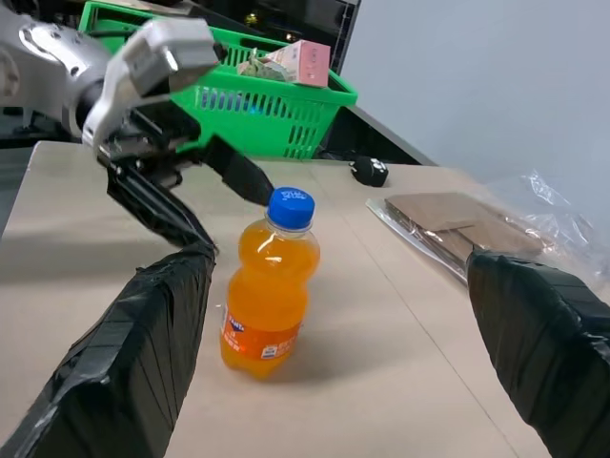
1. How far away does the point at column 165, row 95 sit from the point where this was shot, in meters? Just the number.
0.249
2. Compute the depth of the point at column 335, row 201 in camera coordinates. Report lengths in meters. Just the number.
0.555
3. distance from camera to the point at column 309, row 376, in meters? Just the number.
0.299
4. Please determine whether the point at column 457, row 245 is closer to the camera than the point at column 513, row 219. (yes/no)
yes
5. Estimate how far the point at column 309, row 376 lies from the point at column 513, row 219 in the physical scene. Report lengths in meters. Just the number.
0.414
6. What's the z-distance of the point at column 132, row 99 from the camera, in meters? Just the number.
0.224
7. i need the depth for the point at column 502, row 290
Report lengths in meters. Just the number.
0.082
